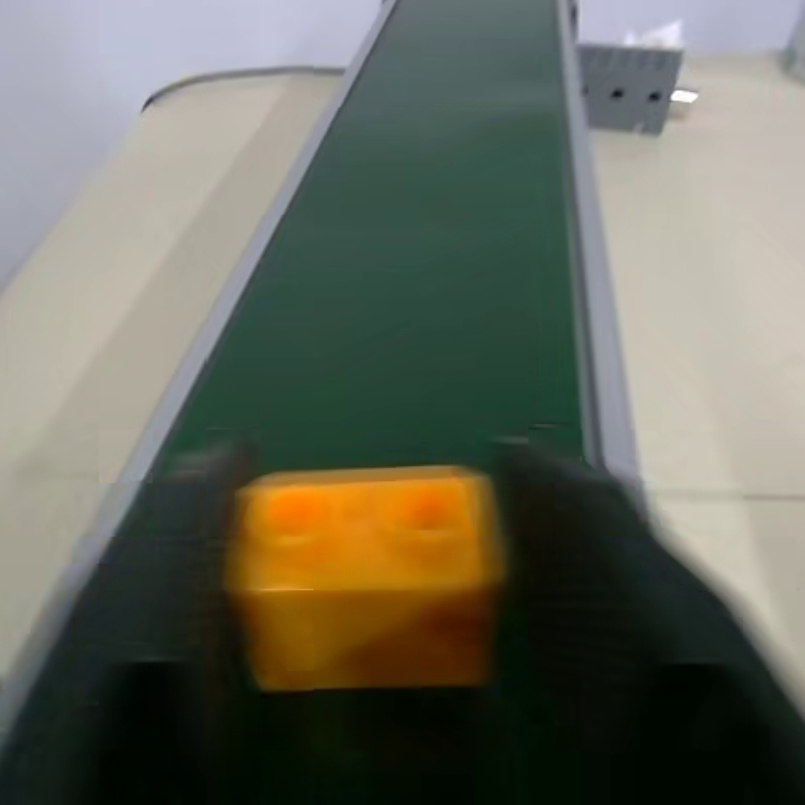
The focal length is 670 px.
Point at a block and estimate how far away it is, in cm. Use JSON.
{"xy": [361, 577], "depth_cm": 8.5}
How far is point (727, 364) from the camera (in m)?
0.23
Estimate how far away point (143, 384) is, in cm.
25.6
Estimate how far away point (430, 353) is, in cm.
13.5
